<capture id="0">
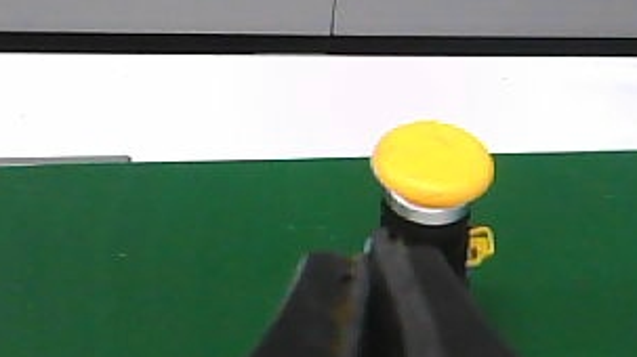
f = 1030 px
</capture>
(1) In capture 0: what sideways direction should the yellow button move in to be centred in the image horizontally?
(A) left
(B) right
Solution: A
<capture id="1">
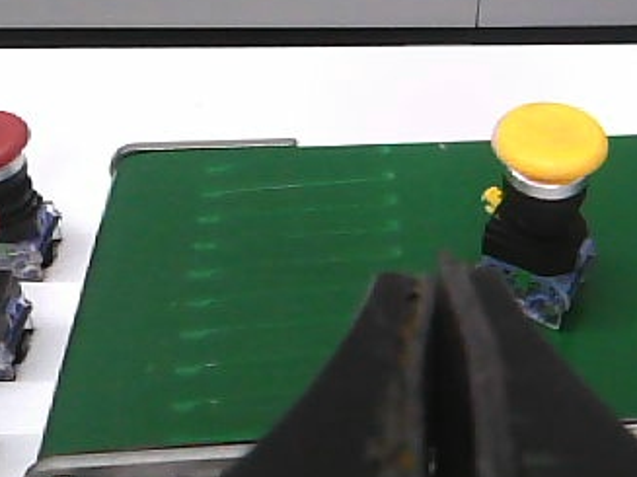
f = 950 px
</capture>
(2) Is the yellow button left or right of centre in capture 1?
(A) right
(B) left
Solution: A
